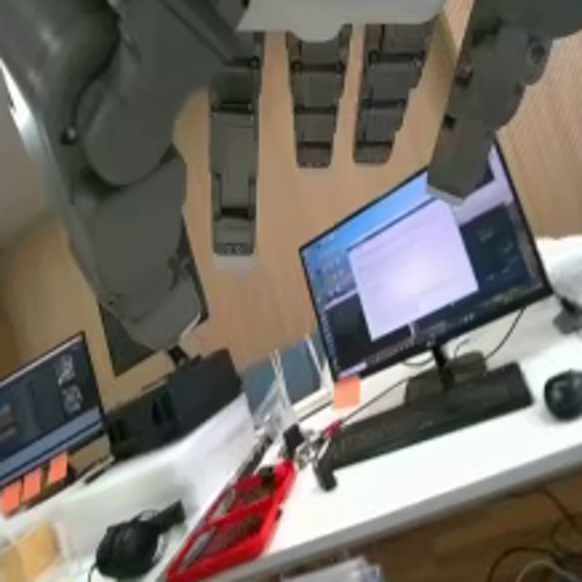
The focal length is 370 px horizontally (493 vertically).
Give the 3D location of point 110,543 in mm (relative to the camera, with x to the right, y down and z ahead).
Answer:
(-392, 414, 794)

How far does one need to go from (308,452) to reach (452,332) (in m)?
0.42

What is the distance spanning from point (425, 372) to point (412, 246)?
0.890 ft

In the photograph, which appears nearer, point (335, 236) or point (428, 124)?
point (335, 236)

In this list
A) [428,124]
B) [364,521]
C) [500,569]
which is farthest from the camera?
[428,124]

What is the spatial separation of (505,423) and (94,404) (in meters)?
1.41

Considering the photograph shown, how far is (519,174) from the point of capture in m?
2.15

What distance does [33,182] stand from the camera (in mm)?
3156

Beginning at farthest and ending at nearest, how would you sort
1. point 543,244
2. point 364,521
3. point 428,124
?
point 428,124 > point 543,244 > point 364,521

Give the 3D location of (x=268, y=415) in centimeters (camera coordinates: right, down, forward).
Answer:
(-6.5, 26.9, 105.6)

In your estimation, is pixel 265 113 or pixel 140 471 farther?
pixel 265 113

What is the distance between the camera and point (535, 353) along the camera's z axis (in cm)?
80.0

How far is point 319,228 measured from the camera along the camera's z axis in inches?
110.35

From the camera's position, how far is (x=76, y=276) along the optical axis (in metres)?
3.45

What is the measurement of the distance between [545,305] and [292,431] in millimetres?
763

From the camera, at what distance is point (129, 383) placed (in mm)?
3315

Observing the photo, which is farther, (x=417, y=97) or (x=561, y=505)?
(x=417, y=97)

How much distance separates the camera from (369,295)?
0.97 metres

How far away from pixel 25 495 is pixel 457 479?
1573 millimetres

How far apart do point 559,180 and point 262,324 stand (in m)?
2.11

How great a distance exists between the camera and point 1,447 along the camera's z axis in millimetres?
1452

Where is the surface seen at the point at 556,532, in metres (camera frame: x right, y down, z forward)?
(1.034, 0.709, 1.404)

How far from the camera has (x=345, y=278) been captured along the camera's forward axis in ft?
3.27
